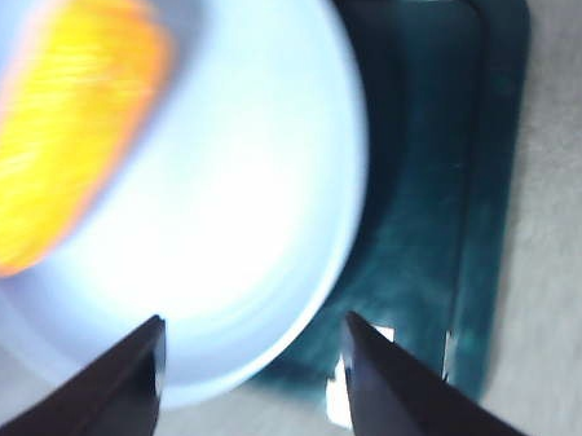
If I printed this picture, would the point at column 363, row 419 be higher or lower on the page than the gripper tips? In the picture, the point at column 363, row 419 appears lower than the gripper tips.
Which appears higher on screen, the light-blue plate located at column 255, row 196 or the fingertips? In the frame, the light-blue plate located at column 255, row 196 appears higher than the fingertips.
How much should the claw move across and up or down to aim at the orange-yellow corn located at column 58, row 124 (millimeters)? Approximately 70 millimeters left and 19 millimeters up.
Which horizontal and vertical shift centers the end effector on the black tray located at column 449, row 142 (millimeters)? Approximately 64 millimeters right and 17 millimeters up.
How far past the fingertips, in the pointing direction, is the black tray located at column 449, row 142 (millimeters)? Something like 82 millimeters.
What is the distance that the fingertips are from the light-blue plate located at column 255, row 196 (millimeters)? approx 105 millimeters
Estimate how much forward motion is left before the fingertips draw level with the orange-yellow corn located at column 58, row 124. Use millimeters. 101 millimeters along the approach axis.
